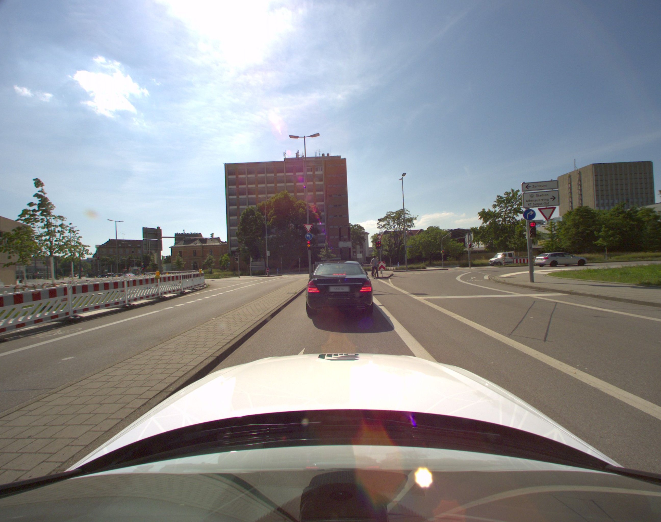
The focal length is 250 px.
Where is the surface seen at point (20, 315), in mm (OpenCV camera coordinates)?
(-12953, 2256, 10164)

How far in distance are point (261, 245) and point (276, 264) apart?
18526 millimetres

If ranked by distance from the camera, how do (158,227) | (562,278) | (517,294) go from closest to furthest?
(517,294) < (562,278) < (158,227)

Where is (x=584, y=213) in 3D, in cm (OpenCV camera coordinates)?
(5280, -965, 5245)

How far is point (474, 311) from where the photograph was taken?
7030 millimetres

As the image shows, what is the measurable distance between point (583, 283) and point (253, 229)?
56804 mm

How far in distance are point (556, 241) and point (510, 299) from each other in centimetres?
5975

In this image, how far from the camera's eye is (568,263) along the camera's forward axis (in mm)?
24162

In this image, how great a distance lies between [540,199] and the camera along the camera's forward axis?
500 inches

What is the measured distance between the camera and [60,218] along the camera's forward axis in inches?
466

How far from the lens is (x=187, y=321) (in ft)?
21.9

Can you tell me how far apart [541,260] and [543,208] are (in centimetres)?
1593

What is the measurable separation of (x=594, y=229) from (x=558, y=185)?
56.4 m

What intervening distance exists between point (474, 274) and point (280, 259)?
1884 inches

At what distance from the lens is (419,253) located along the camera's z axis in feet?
200

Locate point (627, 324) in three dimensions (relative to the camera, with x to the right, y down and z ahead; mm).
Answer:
(6405, 1399, 5414)

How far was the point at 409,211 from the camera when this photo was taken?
75.5 m

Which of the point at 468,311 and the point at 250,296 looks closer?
the point at 468,311

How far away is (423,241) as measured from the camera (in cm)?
4895

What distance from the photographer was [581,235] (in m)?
52.0

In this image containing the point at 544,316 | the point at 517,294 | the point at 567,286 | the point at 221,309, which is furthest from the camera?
the point at 567,286

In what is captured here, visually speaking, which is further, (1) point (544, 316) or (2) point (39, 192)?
(2) point (39, 192)

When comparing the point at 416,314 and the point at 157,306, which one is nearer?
the point at 416,314
